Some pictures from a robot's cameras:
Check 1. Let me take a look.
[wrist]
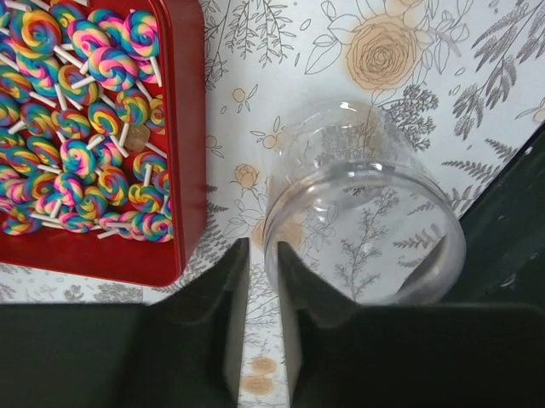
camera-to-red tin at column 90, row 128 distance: 23.2 centimetres.
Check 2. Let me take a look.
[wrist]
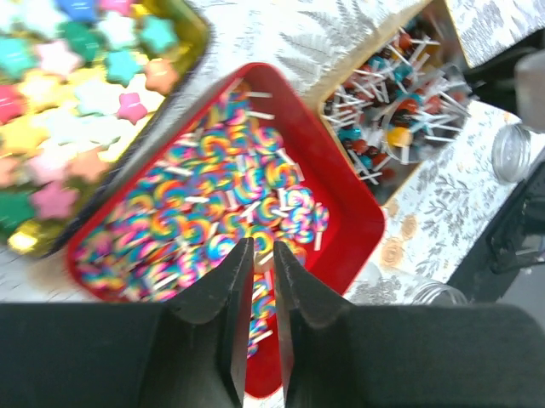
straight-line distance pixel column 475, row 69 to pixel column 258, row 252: 24.9 centimetres.
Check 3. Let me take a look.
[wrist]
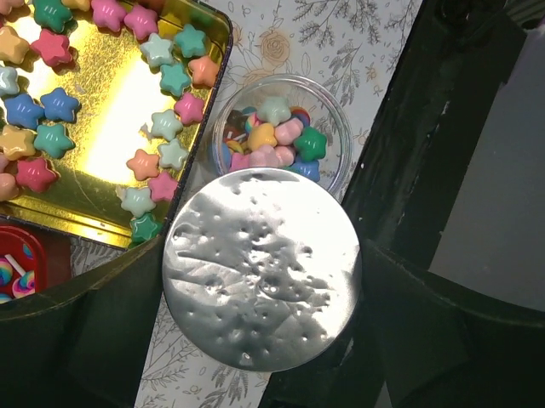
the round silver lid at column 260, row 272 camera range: 13.1 centimetres.
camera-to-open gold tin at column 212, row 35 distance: 24.7 centimetres.
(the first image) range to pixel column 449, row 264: 13.9 centimetres.
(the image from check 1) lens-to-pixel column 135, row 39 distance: 19.0 centimetres.
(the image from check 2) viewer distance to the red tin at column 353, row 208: 30.9 centimetres.
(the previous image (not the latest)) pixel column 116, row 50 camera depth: 21.1 centimetres.
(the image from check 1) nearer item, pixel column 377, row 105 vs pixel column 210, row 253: Pixel column 377, row 105.
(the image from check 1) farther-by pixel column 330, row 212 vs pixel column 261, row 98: 3.6 centimetres.
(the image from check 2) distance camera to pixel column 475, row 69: 29.2 centimetres.
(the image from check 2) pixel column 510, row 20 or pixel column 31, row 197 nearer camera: Pixel column 31, row 197.
